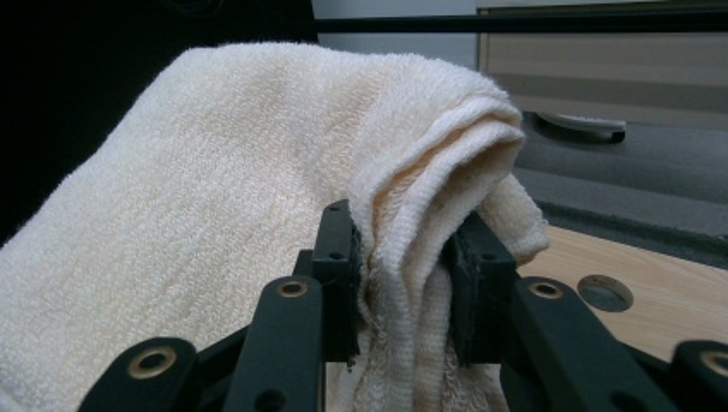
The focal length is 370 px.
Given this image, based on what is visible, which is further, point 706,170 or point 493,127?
point 706,170

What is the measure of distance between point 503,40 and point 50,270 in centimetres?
140.7

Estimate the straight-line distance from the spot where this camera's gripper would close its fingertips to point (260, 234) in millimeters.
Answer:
42

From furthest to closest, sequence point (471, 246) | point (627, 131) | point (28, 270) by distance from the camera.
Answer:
point (627, 131) → point (28, 270) → point (471, 246)

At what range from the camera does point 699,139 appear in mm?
1592

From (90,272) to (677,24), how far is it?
4.129 ft

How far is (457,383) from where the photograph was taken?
84mm

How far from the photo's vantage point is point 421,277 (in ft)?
0.27

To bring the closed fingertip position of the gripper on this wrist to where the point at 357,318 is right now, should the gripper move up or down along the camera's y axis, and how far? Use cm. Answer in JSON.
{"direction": "down", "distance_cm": 1.9}

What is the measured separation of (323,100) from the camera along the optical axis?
0.12 m

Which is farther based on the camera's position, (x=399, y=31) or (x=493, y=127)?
(x=399, y=31)

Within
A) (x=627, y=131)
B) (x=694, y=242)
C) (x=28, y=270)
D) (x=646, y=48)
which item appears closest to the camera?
(x=28, y=270)

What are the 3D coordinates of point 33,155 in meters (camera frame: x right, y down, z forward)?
(-0.758, -0.115, 0.851)

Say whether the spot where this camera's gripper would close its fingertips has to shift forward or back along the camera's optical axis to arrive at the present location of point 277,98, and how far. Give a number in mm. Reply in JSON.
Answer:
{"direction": "forward", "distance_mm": 24}

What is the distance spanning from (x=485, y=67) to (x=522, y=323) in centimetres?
144.4

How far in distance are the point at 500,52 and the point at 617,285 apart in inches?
43.85

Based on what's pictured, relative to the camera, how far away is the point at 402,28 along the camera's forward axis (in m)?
1.23

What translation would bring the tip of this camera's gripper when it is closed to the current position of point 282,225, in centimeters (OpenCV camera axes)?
(-3.5, 0.0, 0.6)

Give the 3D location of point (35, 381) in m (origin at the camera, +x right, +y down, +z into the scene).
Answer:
(-0.084, 0.045, 0.095)

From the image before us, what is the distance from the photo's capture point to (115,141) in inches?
6.17

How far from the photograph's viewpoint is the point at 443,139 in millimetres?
80

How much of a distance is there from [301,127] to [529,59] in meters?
1.35

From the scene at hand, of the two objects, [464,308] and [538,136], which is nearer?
[464,308]

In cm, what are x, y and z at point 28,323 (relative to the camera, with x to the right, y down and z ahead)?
(-9.2, 3.3, 10.2)

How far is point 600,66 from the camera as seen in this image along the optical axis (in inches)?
45.76

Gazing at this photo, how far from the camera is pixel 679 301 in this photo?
14.29 inches

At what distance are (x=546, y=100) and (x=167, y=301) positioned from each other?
144.7 cm
